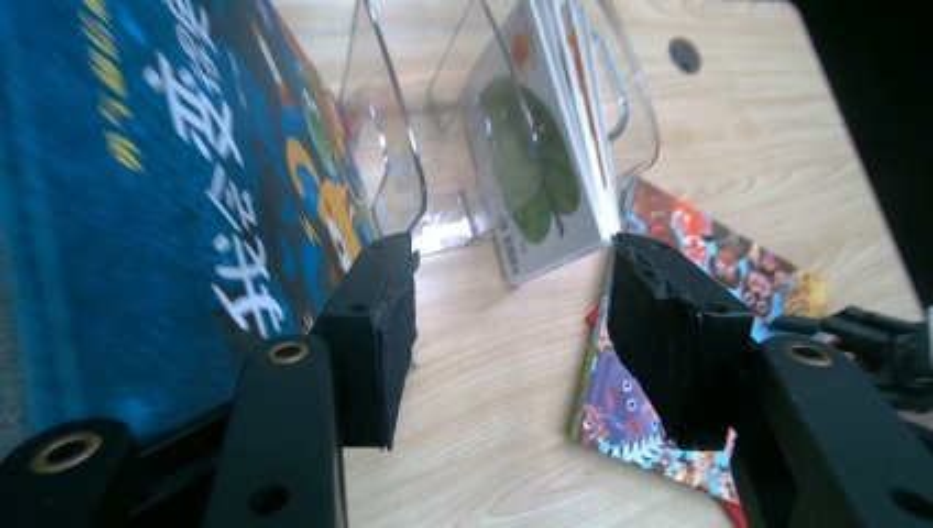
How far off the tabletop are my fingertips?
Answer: 27 centimeters
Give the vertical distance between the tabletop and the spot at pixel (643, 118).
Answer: 14 centimeters
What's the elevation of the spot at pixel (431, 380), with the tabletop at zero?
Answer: 0 centimeters
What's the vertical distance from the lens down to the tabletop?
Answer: 36 centimeters
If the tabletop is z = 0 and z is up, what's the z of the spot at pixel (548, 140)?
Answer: 12 centimeters
